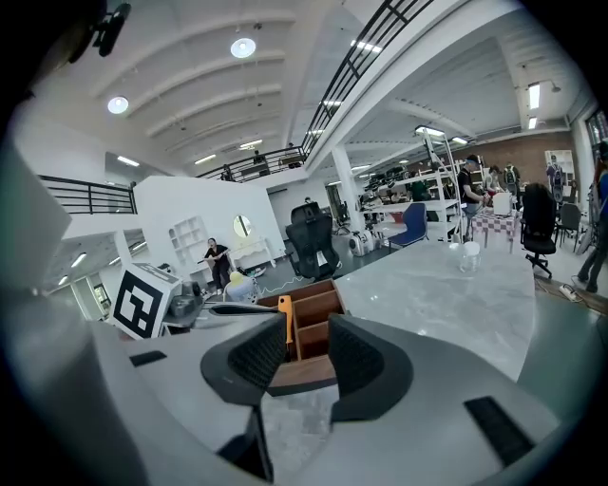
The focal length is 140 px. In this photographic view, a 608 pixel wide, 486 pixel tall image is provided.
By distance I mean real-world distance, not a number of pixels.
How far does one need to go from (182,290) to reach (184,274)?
4170 millimetres

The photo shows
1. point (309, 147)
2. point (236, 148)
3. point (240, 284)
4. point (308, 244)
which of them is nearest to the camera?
point (240, 284)

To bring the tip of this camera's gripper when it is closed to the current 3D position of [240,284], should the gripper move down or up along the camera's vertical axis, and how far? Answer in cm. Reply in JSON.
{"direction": "down", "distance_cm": 6.5}

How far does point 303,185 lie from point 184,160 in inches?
248.80

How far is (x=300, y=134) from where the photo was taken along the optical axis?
247.38 inches

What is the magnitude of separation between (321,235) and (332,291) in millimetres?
1277

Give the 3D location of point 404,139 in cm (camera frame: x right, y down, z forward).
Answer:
(317.5, -343.5, 349.4)

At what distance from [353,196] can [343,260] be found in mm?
1517

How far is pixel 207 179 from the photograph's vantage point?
3114 mm

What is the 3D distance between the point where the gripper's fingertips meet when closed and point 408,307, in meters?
0.446

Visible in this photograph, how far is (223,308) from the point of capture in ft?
0.589

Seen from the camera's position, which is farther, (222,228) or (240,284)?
(222,228)

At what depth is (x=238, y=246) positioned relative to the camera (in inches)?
141.86

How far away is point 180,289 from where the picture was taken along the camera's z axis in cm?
13.9

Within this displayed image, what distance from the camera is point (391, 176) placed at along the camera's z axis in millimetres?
2049

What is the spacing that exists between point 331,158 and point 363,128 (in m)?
1.375

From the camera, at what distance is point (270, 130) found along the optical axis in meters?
6.061

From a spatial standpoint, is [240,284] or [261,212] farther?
[261,212]

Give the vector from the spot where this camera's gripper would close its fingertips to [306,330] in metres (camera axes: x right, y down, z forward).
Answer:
(0.007, 0.102, 0.127)

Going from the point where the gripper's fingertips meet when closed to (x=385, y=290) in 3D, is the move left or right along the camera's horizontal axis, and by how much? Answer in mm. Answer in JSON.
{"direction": "right", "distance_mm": 304}

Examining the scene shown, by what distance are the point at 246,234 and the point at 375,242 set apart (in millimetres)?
3128

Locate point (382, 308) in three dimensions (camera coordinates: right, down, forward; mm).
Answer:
(246, 210, 412)

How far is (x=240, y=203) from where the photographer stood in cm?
349.8

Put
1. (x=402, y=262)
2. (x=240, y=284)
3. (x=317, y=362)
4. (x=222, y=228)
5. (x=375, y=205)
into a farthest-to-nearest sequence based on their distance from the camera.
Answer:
(x=222, y=228) > (x=375, y=205) > (x=402, y=262) > (x=240, y=284) > (x=317, y=362)

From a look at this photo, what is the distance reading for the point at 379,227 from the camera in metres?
2.849

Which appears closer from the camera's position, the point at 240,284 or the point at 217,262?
the point at 240,284

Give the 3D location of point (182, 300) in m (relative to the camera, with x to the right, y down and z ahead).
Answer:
(-0.143, 0.065, 0.129)
